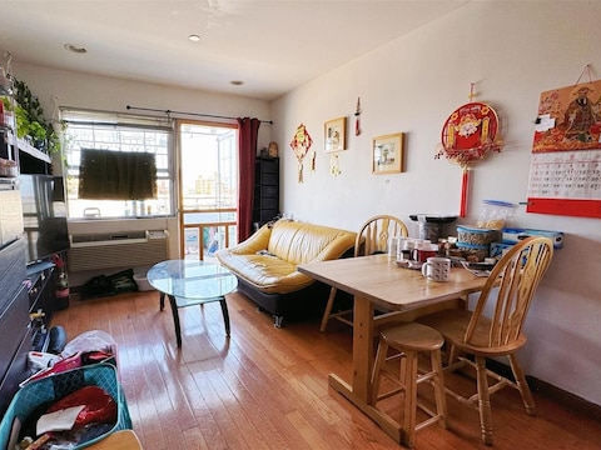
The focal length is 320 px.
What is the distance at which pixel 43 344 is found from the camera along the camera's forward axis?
2.09m

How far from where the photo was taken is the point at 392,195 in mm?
2863

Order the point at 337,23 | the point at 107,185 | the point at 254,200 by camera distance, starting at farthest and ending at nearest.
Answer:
the point at 254,200 > the point at 107,185 > the point at 337,23

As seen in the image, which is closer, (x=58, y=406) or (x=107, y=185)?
(x=58, y=406)

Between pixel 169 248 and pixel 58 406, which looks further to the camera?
pixel 169 248

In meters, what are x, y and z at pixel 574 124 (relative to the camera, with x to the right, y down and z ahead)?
(1.44, -0.53, 1.81)

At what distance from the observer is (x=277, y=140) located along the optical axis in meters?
4.49

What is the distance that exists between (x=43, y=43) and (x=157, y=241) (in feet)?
7.15

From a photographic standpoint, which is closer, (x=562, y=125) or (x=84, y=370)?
(x=84, y=370)

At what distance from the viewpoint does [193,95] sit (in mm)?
3976

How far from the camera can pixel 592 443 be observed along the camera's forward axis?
5.36 ft

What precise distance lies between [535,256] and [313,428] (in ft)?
4.41

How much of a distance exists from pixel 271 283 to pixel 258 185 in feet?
6.59

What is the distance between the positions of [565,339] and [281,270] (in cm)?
208

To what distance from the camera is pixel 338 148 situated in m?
3.39

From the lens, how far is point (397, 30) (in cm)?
255

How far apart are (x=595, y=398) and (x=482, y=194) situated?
1239mm

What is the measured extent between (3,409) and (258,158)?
365 cm

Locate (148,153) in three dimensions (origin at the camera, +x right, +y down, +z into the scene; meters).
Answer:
(-1.88, -0.88, 3.81)

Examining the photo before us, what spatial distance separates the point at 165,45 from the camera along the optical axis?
106 inches

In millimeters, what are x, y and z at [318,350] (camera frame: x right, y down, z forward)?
(125, 938, 2406)

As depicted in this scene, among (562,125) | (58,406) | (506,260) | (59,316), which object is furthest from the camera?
(59,316)

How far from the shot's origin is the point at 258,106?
14.6 feet
